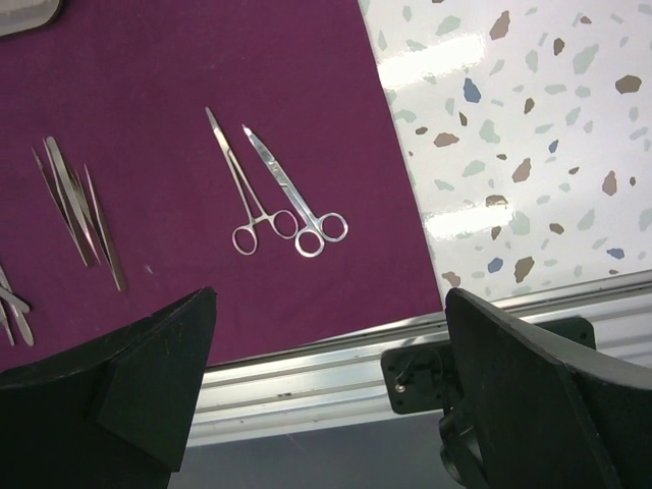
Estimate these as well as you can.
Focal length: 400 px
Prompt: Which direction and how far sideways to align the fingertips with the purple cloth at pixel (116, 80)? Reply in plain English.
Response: The off-center distance of the purple cloth from the gripper centerline is 0.201 metres to the left.

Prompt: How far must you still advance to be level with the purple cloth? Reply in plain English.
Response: Counting only the direction the gripper points, the purple cloth is ahead of the jaw tips by 0.275 metres.

